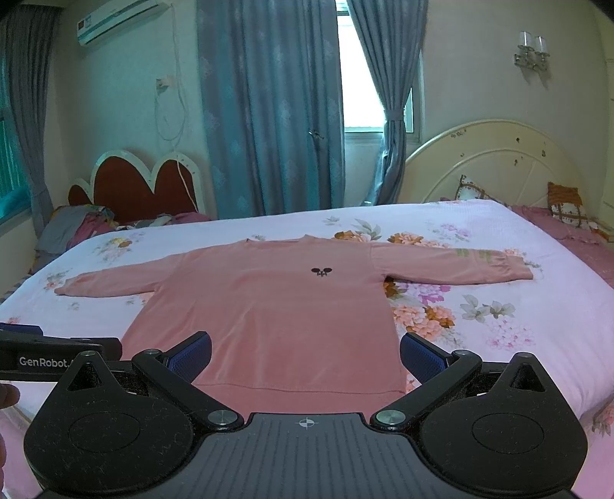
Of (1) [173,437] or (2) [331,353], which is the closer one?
(1) [173,437]

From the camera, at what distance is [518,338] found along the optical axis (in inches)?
14.77

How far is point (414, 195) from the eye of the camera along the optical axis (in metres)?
1.695

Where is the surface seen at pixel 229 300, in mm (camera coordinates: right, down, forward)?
(-153, 69, 549)

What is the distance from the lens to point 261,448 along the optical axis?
0.157ft

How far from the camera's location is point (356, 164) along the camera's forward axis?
1.690m

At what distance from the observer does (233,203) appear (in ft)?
5.808

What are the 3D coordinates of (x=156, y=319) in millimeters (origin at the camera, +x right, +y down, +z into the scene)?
(-297, 106, 503)

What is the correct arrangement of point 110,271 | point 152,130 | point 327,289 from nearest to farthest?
1. point 327,289
2. point 110,271
3. point 152,130

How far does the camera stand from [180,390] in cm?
6.5

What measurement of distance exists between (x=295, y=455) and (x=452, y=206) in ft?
3.441

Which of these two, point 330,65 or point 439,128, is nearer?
point 330,65

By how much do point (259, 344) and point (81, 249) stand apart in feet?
3.140

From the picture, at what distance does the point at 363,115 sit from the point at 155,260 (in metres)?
1.432

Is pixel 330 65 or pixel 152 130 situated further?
pixel 152 130

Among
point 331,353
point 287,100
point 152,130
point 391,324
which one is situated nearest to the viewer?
point 331,353

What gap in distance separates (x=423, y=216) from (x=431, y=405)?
0.893 metres

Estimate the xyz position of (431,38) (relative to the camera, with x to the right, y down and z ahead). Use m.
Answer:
(0.781, -1.418, 1.234)

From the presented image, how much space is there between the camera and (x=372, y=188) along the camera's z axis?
1.693 metres

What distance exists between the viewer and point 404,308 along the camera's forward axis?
0.492m

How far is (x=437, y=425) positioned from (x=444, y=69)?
1989mm

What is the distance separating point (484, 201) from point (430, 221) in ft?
1.157

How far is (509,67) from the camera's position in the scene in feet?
3.961
